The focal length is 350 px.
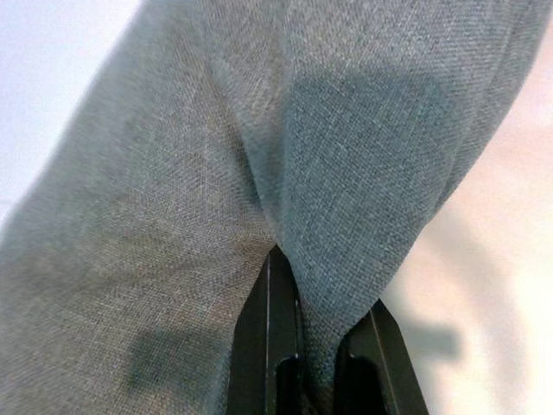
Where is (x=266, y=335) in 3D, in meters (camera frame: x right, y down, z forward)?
(-0.002, 0.024, 0.064)

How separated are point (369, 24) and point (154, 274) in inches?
3.34

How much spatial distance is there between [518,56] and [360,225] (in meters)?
0.051

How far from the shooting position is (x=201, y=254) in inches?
3.91

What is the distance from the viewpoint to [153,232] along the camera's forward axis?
10.3cm

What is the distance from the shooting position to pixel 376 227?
0.064 metres

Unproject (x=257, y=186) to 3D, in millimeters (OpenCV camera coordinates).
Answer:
(-5, -4, 95)

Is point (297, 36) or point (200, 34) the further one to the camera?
point (200, 34)

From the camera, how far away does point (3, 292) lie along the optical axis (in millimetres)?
109

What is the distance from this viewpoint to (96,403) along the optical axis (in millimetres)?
90

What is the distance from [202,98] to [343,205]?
61 millimetres

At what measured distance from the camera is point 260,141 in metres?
0.093

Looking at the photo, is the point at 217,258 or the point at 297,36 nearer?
the point at 297,36

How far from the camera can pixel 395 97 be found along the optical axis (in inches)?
2.73

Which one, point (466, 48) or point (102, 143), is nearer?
point (466, 48)

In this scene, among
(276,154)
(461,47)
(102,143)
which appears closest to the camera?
(461,47)

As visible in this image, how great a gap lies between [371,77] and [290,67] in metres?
0.018

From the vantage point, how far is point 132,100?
0.117 meters

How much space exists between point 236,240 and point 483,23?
3.05 inches

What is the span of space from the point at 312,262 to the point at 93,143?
0.092m

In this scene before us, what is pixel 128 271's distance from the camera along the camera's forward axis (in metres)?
0.102

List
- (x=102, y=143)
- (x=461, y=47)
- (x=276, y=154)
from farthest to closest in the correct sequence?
(x=102, y=143) → (x=276, y=154) → (x=461, y=47)

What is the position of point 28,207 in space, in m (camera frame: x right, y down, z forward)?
(-0.087, 0.002, 0.121)
